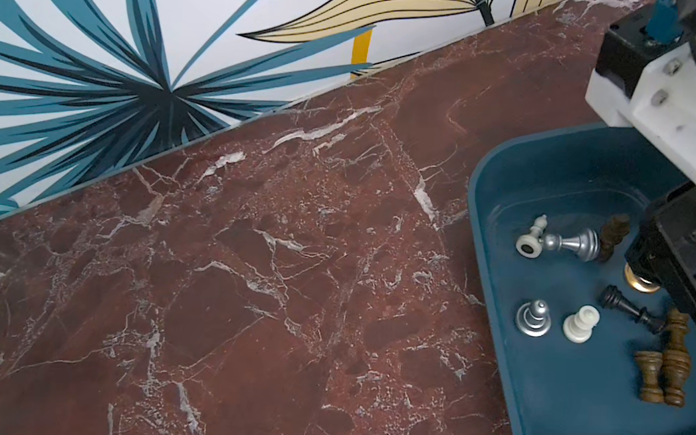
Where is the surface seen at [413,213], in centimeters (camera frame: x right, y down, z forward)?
(6.0, -0.3, 40.6)

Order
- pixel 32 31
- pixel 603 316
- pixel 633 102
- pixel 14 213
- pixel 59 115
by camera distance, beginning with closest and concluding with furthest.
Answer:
1. pixel 633 102
2. pixel 603 316
3. pixel 32 31
4. pixel 59 115
5. pixel 14 213

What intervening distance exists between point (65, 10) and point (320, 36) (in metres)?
0.226

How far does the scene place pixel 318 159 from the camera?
0.454 metres

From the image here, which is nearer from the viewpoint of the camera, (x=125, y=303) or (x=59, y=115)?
(x=125, y=303)

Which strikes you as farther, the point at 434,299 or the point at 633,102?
the point at 434,299

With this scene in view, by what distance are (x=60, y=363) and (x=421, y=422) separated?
331mm

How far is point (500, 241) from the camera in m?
0.373

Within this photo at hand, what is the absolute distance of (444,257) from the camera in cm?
38.3

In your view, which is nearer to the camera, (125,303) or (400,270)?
(400,270)

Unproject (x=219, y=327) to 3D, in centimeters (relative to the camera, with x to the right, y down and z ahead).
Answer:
(-11.4, 9.2, 39.7)

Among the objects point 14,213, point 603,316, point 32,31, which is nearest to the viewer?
point 603,316

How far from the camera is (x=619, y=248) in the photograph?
13.81 inches

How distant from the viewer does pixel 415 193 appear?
41.5 cm

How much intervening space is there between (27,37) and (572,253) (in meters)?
0.489

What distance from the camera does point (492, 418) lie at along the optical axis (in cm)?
32.2

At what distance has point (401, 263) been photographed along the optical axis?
388 mm

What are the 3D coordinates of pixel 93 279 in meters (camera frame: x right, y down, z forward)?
(-0.253, 0.058, 0.447)

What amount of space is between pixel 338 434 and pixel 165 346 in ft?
0.569

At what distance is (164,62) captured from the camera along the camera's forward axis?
443mm

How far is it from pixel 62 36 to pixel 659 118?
0.452 metres

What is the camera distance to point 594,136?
1.107 feet

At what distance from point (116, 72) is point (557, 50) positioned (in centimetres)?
43.7
